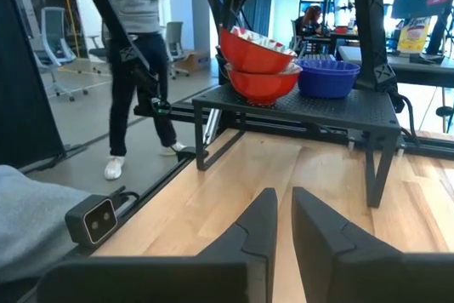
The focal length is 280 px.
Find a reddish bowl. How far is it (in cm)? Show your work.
Pixel: (263, 87)
Edges: (232, 84), (295, 84)
Size in pixels = 295 - 232 = 63 px
Physical size ≈ 9.6 cm
Depth = focal length * physical size / size in pixels = 280 * 9.6 / 63 = 42.7 cm
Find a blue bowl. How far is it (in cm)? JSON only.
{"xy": [326, 80], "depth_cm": 46.8}
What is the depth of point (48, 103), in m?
2.13
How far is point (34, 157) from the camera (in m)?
2.11
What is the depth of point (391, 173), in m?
0.54
